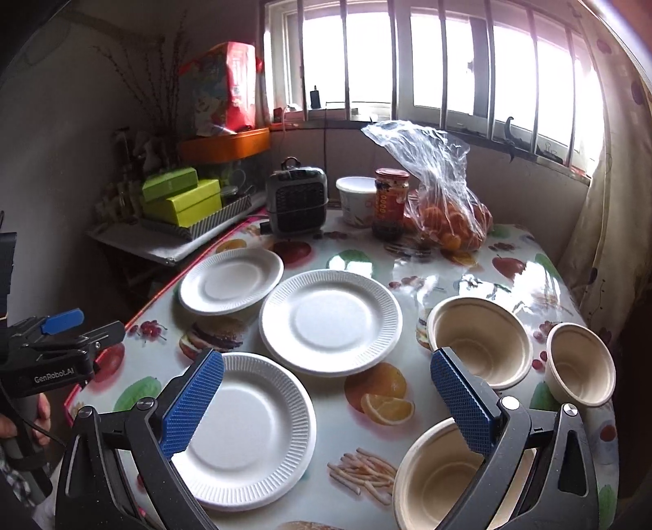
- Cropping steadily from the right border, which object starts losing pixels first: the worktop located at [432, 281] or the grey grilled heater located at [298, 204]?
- the worktop
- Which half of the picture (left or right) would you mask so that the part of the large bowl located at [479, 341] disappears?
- right
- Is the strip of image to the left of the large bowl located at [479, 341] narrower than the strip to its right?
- no
